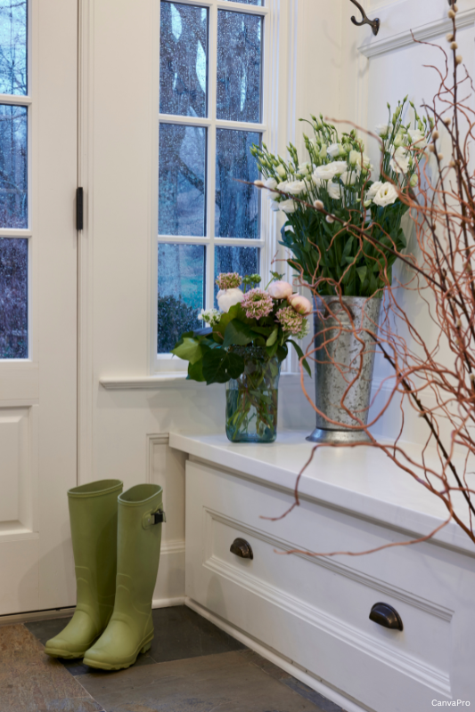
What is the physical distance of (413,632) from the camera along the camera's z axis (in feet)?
4.58

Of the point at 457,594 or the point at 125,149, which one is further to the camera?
the point at 125,149

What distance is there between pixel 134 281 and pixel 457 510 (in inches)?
50.5

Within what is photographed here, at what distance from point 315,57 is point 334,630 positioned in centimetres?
190

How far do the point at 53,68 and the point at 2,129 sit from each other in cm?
25

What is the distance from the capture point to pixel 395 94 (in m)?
2.20

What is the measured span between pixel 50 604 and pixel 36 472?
43 centimetres

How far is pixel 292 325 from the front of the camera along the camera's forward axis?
6.40 feet

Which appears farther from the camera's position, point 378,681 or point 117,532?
point 117,532

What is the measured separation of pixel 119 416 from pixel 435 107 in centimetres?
138

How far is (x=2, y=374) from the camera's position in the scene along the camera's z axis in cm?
207

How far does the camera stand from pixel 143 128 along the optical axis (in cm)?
218

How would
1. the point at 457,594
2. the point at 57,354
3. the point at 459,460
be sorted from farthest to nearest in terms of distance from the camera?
the point at 57,354 > the point at 459,460 > the point at 457,594

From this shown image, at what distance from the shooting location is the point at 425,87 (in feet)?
6.80

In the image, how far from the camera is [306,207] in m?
2.10

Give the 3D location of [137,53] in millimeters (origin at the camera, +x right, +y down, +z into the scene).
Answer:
(-324, -982, 2162)

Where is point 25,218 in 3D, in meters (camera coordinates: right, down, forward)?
(-0.67, -0.43, 2.10)

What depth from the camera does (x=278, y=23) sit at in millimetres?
2371

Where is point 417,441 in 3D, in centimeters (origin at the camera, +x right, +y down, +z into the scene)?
(57, 27, 212)

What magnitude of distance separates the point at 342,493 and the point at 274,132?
1425 millimetres

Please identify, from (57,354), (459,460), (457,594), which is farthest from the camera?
(57,354)

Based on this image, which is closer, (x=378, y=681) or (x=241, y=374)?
(x=378, y=681)

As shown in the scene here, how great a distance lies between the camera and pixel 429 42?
205cm
